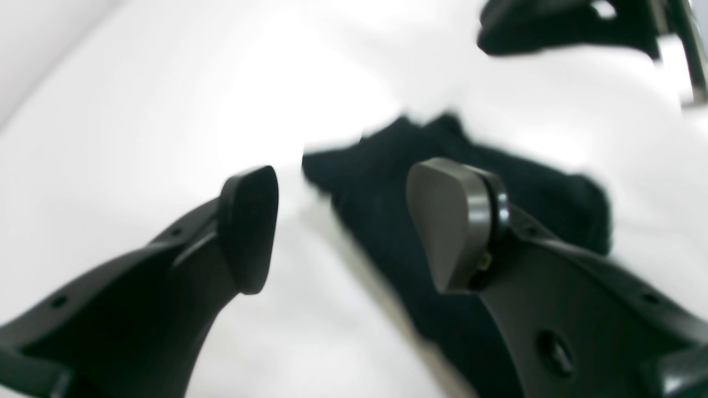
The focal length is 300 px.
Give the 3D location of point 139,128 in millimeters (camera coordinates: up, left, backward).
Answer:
(82, 244, -330)

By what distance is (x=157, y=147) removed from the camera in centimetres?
31.8

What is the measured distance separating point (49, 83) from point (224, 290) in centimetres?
50.4

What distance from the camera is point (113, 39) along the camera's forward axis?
38.1 cm

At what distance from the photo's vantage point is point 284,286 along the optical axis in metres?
0.255

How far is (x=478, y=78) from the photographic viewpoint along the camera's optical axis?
273 mm

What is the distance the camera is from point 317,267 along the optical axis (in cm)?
25.5

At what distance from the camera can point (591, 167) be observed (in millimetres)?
241

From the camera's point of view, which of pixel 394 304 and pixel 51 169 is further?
pixel 51 169

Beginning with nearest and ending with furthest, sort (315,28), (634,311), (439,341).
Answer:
1. (634,311)
2. (439,341)
3. (315,28)

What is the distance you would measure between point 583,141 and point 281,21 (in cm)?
32.2

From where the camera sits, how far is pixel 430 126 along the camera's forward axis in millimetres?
269

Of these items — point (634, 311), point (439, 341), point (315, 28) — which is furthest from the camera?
point (315, 28)

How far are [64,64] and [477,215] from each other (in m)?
0.550

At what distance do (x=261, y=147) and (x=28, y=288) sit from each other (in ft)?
0.909

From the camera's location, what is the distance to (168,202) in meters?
0.297

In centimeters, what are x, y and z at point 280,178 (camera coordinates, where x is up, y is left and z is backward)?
(2.2, 7.4, -28.1)

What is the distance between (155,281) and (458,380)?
222 millimetres

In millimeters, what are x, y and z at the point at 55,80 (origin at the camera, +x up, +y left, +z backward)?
(157, 395, -381)

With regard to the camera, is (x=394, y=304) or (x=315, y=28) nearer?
(x=394, y=304)

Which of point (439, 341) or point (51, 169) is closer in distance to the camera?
point (439, 341)

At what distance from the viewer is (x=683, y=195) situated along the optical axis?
229 millimetres

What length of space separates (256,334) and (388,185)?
0.545ft
